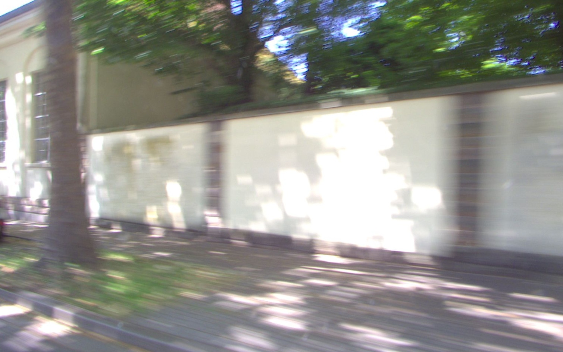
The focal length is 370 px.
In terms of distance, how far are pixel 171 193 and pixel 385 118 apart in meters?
5.93

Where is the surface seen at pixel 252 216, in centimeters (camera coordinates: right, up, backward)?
(-62, -84, -798)

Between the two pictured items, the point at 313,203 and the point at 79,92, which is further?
the point at 313,203

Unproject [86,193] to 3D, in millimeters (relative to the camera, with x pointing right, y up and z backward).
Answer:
(-3048, -263, -5999)

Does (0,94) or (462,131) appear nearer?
(462,131)

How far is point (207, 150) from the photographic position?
877cm

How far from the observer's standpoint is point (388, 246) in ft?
19.9

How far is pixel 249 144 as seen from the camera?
801cm

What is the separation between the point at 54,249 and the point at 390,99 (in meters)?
5.76

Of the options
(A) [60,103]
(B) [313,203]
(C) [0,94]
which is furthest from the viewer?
(C) [0,94]

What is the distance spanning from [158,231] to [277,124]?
4583 mm

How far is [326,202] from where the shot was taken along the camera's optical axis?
22.5ft

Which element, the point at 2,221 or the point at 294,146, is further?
the point at 2,221

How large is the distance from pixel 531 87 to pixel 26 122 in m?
16.3

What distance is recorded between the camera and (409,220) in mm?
5866

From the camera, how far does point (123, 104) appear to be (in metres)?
13.5

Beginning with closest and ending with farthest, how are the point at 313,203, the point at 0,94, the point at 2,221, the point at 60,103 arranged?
1. the point at 60,103
2. the point at 313,203
3. the point at 2,221
4. the point at 0,94

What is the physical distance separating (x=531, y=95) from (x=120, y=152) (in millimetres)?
10097

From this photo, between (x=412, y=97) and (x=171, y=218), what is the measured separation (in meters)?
6.63

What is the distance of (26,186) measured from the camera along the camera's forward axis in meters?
14.6

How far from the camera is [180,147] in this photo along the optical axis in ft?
30.9

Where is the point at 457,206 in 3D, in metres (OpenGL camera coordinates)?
(2.69, -0.44, -5.41)

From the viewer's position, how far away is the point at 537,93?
4.85m
